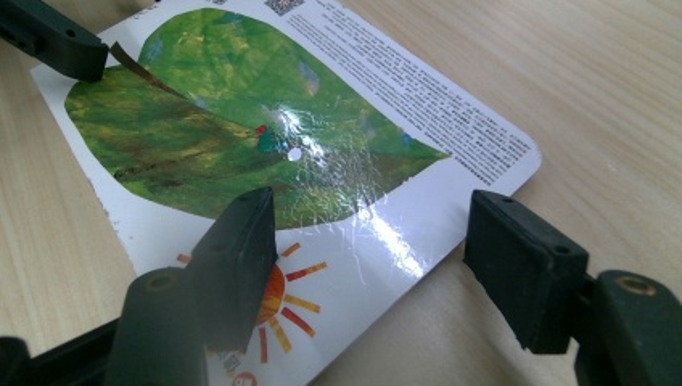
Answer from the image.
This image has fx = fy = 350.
(1) is the spot at pixel (256, 307) further away than 6 inches from cam
(Y/N)
Solution: N
(2) How distant is the spot at pixel (264, 97) from the spot at pixel (200, 34)? (Unit: inches) Round it. Digits only.
Solution: 2
(3) What depth does the camera see the spot at pixel (264, 97) at? (Unit: inches) Round it. Digits only.
Solution: 5
(4) So how far away from us is the spot at pixel (200, 34) in this picture? (Unit: inches) Round it. Digits only.
Solution: 6
(5) Which is nearer to us in this shot, the spot at pixel (217, 21) or the spot at pixel (669, 217)?
Solution: spot at pixel (669, 217)
